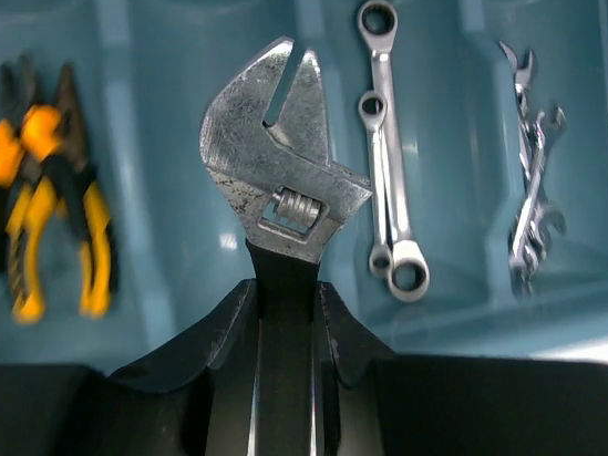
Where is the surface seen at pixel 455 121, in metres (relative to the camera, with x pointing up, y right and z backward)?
(0.080, 0.115, -0.329)

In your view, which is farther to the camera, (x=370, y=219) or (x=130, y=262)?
(x=370, y=219)

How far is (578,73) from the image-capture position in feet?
1.162

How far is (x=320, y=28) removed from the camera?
279 millimetres

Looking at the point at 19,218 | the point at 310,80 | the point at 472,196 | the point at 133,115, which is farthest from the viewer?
the point at 472,196

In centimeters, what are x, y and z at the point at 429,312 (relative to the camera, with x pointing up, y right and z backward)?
(-6.4, 9.4, -32.5)

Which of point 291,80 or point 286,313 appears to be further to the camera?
point 286,313

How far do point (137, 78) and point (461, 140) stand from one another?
22.8 cm

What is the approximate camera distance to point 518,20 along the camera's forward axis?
0.359 m

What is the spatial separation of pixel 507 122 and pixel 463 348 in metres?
0.150

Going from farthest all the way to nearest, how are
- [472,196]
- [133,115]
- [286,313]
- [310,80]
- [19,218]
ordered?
[472,196] → [19,218] → [133,115] → [286,313] → [310,80]

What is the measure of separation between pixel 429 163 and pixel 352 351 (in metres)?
0.285

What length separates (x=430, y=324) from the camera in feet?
0.996

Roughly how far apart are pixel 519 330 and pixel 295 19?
0.817 ft

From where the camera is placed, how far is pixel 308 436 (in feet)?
0.410

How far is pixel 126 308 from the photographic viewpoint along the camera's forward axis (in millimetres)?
292

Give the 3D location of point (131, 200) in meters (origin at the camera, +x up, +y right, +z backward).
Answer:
(0.015, -0.094, -0.235)

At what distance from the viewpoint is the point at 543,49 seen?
364 millimetres

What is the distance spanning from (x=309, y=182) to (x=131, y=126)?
157mm

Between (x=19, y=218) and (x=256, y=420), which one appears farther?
(x=19, y=218)

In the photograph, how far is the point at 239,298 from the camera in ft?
0.401

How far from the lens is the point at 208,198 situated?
0.304 m

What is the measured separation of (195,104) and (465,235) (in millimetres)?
220
